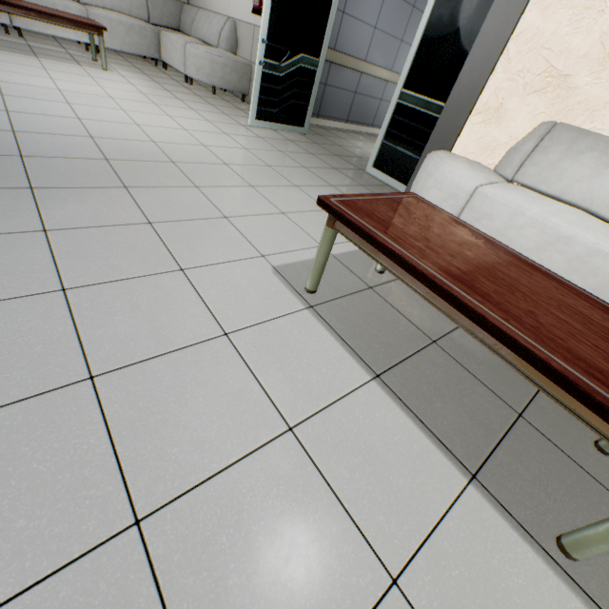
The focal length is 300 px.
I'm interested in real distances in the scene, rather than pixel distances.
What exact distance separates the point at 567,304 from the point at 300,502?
1246 mm

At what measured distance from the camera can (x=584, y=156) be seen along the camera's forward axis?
2312mm

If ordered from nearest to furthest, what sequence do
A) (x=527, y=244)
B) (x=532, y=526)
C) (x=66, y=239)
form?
1. (x=532, y=526)
2. (x=66, y=239)
3. (x=527, y=244)

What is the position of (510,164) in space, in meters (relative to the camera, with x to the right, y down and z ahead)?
(1.79, -1.22, 2.64)

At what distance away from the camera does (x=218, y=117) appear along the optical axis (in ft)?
14.1

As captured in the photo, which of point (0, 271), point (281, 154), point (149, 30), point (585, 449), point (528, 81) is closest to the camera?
point (0, 271)

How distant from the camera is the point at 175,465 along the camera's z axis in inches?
35.8

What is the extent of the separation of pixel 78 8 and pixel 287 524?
313 inches

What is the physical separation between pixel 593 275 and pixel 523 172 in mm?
1120

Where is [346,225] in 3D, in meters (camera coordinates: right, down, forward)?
(0.18, -0.34, 1.31)

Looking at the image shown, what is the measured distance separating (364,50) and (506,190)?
16.4 ft

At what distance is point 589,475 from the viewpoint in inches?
50.1

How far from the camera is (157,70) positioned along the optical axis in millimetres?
5867

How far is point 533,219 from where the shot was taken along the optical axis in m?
2.09

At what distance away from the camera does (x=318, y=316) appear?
1.60 metres

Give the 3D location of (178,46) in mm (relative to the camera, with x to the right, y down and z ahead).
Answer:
(-2247, -4603, 5426)

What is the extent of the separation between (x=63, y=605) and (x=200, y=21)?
822 centimetres

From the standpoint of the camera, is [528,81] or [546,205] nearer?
[546,205]

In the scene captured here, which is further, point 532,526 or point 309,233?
point 309,233

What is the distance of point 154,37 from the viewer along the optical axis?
5.88 m

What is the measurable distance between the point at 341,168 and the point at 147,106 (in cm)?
254

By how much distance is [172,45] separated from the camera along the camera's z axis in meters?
5.58
